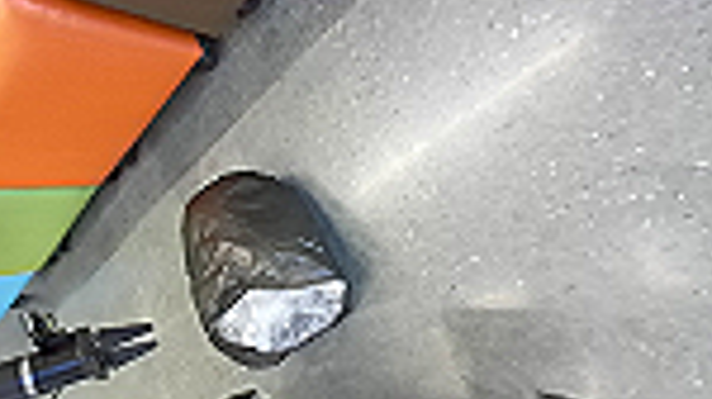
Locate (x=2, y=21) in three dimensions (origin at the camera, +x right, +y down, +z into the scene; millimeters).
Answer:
(-557, -281, 660)

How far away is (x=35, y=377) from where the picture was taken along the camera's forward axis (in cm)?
55.2

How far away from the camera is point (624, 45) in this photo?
1.816ft

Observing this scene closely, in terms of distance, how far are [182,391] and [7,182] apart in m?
0.690

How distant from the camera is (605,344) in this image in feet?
1.863

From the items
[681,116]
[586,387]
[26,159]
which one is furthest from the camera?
[26,159]

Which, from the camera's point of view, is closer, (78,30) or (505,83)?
(505,83)

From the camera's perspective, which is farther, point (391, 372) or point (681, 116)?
point (391, 372)

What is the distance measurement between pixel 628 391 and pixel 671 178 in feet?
0.901

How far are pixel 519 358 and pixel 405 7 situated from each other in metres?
0.585

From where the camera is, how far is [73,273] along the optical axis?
5.033ft

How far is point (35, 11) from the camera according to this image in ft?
2.199

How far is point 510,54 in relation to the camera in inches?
24.94

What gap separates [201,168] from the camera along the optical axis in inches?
42.02

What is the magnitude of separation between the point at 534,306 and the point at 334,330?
377 mm

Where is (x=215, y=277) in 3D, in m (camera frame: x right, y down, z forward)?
(-0.231, 0.129, 0.697)

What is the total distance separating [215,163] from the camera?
1.033 meters

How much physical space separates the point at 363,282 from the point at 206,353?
0.555 meters

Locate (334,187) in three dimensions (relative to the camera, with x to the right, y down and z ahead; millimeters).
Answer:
(-41, -23, 822)

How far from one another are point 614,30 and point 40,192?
127.2 centimetres

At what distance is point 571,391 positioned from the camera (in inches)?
23.29

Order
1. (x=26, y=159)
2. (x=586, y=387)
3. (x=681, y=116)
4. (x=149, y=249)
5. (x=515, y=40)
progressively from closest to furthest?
1. (x=681, y=116)
2. (x=586, y=387)
3. (x=515, y=40)
4. (x=26, y=159)
5. (x=149, y=249)

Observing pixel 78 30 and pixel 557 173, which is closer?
pixel 557 173
